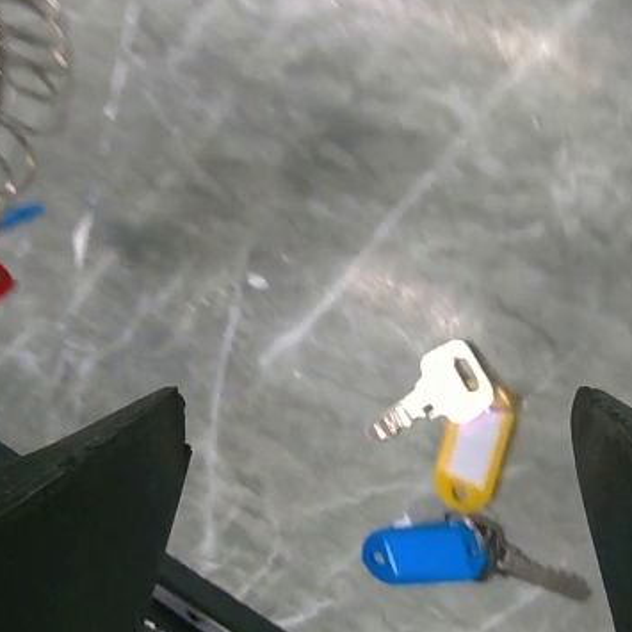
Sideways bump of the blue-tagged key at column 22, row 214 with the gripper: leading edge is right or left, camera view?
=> left
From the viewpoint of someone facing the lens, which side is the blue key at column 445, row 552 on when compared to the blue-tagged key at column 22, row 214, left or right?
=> left
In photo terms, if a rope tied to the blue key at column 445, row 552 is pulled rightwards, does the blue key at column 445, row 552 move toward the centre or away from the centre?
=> away from the centre
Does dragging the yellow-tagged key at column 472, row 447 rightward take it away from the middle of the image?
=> yes
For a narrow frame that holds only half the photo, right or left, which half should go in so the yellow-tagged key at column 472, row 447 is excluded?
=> left
